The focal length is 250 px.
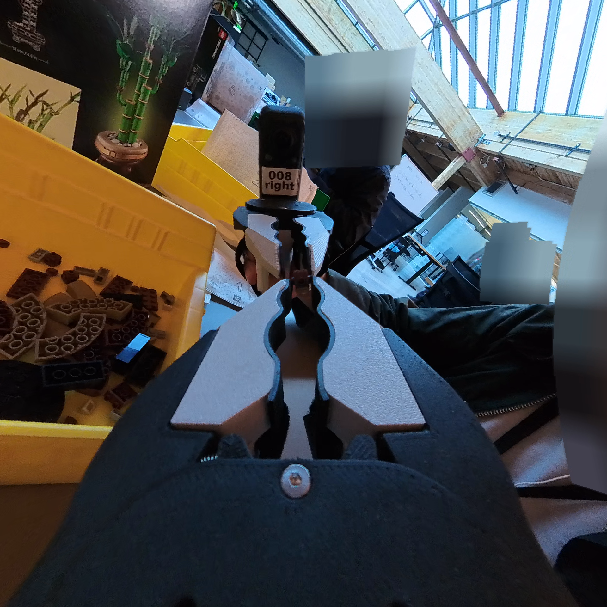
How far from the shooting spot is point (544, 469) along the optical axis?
0.289 m

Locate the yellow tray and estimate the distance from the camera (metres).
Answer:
(98, 210), 0.228 metres

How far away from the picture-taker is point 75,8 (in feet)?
0.685

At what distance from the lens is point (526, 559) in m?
0.043

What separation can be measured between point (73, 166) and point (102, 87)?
4.78 inches

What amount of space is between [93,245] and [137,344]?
0.375 feet

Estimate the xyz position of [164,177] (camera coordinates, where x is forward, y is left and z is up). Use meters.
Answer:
(0.417, 0.228, 0.206)

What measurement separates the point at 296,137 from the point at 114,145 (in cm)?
23.3

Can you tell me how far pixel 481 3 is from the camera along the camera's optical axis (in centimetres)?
445.3

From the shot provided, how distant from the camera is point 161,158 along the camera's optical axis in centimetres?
40.1

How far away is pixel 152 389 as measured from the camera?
7.3 centimetres

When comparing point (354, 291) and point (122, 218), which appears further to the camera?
point (354, 291)

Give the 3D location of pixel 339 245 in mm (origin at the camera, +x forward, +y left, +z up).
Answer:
(1122, -158, 254)

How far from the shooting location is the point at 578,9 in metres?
3.524

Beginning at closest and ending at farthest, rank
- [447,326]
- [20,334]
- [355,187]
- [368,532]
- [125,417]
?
[368,532] < [125,417] < [20,334] < [447,326] < [355,187]

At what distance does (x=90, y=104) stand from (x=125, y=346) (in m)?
0.253

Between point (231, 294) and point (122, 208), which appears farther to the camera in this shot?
point (231, 294)

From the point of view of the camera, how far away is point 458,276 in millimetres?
1726
